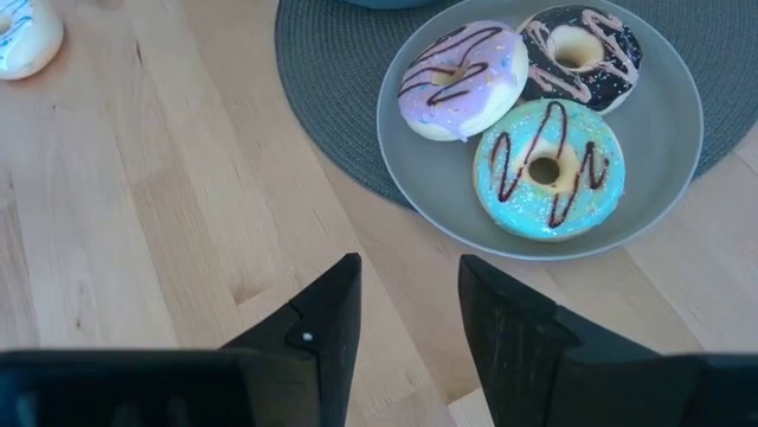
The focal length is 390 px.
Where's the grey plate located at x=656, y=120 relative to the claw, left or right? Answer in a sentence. The grey plate is positioned to the gripper's right.
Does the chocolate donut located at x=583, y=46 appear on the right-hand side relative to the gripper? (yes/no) yes
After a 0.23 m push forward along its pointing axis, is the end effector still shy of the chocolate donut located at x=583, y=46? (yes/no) no
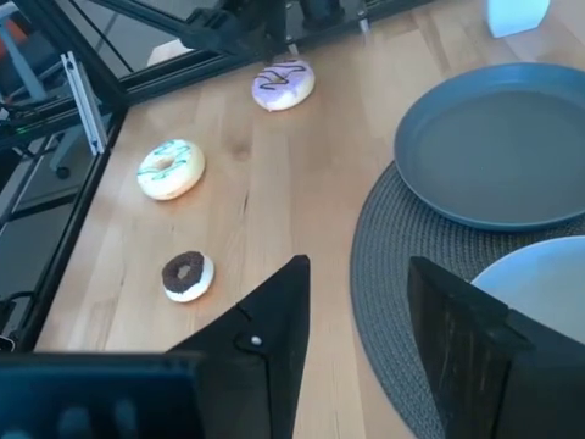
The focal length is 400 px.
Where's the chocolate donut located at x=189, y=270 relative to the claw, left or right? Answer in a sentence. The chocolate donut located at x=189, y=270 is positioned to the gripper's left.
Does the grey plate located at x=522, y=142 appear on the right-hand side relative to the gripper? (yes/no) yes
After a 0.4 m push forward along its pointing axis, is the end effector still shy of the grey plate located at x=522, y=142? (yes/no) no
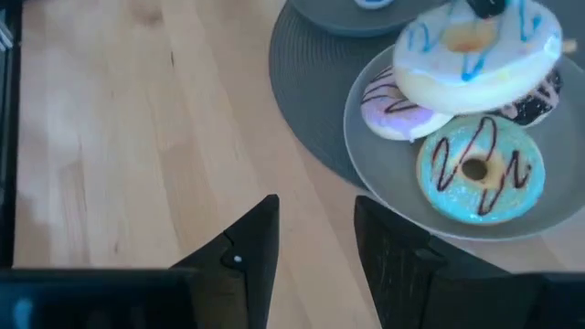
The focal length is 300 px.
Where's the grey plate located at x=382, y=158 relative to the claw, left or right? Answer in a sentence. The grey plate located at x=382, y=158 is positioned to the gripper's right.
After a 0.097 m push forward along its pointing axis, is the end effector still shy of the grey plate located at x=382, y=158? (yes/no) yes
